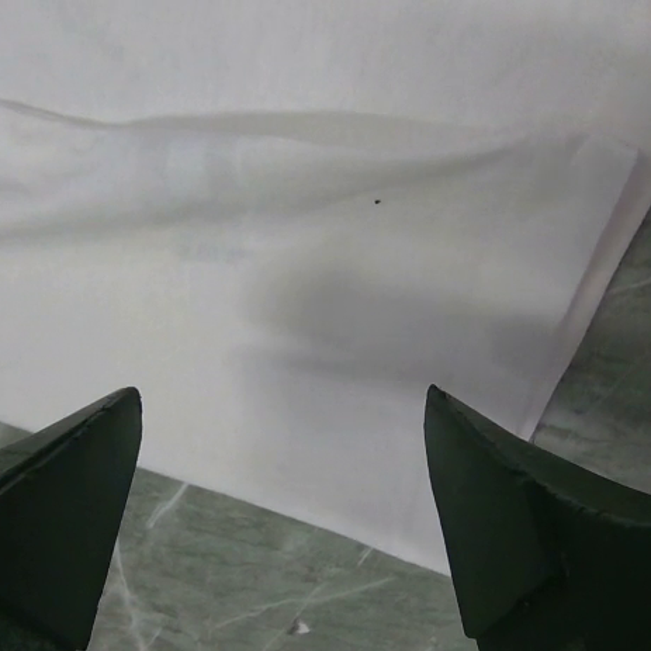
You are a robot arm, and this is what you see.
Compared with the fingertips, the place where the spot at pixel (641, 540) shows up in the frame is lower.
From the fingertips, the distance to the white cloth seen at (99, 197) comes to 99 mm.
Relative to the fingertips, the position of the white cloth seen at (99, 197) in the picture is higher.
